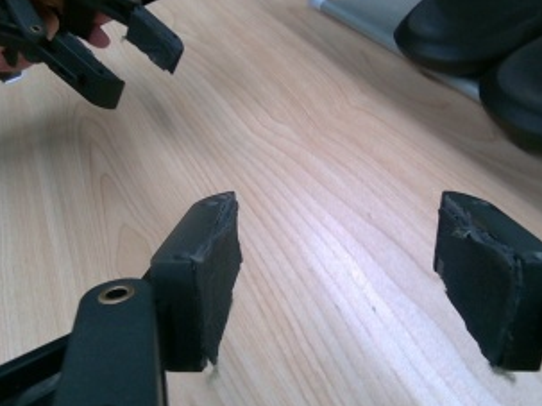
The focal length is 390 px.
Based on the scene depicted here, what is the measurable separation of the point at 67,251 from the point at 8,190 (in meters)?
0.10

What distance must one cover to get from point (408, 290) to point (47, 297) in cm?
20.8

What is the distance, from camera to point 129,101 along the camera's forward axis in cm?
35.5

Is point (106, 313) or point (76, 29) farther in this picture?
point (76, 29)

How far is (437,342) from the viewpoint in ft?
0.55

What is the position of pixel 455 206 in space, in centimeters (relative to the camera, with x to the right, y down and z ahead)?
(4.4, 0.1, 8.9)

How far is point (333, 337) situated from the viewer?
182 millimetres

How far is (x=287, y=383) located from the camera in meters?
0.17

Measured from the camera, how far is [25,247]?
27.4 centimetres

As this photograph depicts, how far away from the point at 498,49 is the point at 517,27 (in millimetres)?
21

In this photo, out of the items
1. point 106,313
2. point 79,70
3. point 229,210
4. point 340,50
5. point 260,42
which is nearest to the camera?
point 106,313

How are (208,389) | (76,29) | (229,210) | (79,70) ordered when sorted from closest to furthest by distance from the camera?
(229,210), (208,389), (79,70), (76,29)

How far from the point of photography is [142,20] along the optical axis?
0.26 m

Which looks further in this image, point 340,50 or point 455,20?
point 340,50

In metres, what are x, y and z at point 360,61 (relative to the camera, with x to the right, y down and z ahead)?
(0.073, -0.115, 0.308)

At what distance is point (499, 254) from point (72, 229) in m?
0.27

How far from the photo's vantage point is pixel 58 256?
26.1 centimetres

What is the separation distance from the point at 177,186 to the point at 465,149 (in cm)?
18.9

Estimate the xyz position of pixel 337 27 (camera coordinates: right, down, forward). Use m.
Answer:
(0.061, -0.160, 0.348)

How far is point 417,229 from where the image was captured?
0.20 m

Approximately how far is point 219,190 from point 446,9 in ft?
0.66

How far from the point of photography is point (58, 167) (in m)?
0.32

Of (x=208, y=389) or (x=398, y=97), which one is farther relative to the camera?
(x=398, y=97)
